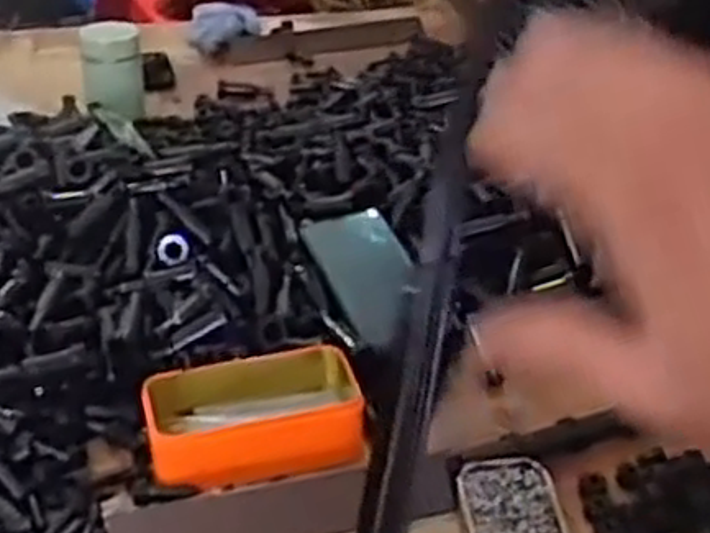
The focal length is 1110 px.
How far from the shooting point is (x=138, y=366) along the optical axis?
806 millimetres

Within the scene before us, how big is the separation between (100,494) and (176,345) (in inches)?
4.30

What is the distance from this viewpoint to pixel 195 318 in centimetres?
79.6

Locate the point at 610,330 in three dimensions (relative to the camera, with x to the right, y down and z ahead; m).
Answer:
(0.076, 0.019, 0.331)

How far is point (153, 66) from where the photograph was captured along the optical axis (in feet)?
4.20

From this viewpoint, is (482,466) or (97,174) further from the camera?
(97,174)

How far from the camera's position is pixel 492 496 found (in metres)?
0.72

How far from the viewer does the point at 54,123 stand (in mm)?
1040

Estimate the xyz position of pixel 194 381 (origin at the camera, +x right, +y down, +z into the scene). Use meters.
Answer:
(-0.110, 0.078, 0.769)

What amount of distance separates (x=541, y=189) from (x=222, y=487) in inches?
19.91

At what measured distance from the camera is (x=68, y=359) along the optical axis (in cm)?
78.0

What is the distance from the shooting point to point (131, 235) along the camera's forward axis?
92.9 centimetres

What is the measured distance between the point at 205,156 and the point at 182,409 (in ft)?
0.99

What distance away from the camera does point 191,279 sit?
0.88m

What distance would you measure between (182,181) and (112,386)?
23.1 centimetres

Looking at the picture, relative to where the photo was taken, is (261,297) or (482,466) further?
(261,297)

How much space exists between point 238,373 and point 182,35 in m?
0.73

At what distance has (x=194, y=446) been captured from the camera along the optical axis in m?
0.74

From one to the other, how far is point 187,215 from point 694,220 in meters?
0.67

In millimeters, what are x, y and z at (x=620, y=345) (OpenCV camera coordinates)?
(80, 23, 336)
